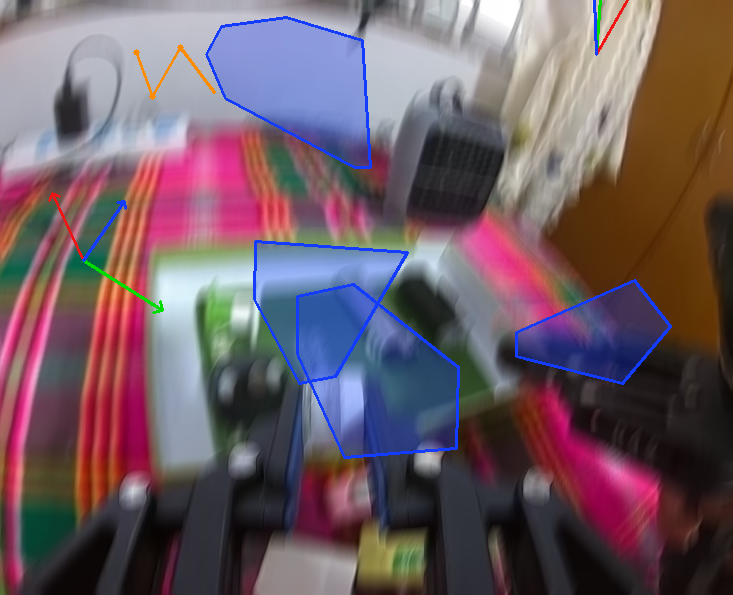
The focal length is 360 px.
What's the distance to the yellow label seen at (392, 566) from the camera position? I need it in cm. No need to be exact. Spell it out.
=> twelve centimetres
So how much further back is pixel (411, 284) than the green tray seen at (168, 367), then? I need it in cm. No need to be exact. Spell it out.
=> nine centimetres
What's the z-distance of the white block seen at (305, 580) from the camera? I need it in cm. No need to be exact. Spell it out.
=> eleven centimetres
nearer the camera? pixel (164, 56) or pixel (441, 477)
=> pixel (441, 477)
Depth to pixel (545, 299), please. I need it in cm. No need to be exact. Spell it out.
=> thirty-four centimetres
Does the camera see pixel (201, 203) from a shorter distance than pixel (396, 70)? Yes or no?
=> yes
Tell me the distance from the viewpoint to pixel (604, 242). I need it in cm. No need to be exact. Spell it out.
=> eighty-nine centimetres
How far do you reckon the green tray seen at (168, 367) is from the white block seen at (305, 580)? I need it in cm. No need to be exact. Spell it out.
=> fourteen centimetres
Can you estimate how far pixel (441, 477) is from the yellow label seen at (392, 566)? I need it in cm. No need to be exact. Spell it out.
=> eight centimetres
